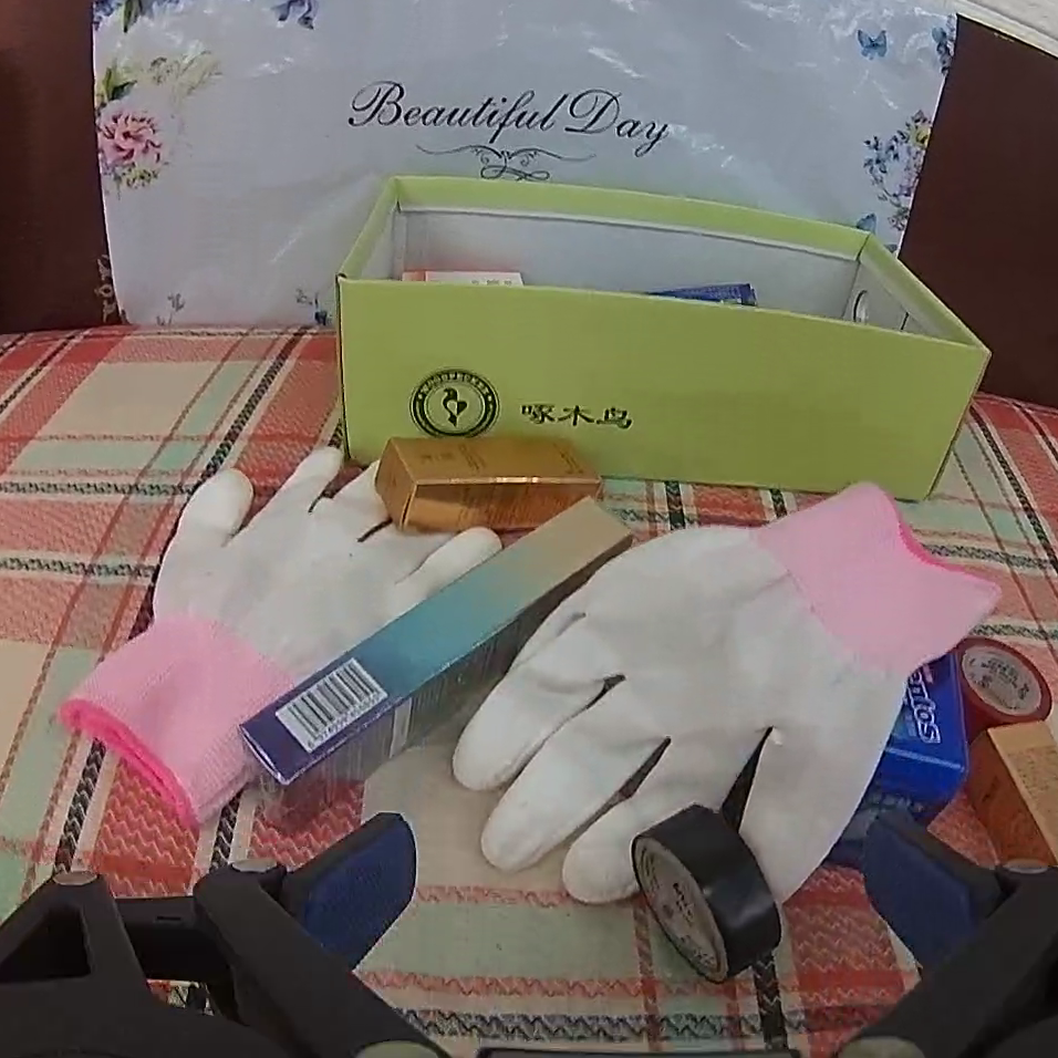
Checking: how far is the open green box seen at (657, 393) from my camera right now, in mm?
331 mm.
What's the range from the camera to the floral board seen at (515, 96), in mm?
371 mm.
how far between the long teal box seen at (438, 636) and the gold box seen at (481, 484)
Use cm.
8.2 cm.
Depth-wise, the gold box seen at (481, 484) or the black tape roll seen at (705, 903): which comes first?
The black tape roll.
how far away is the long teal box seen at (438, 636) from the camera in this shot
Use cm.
23.2 cm.
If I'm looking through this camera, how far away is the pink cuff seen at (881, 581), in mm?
230 mm.
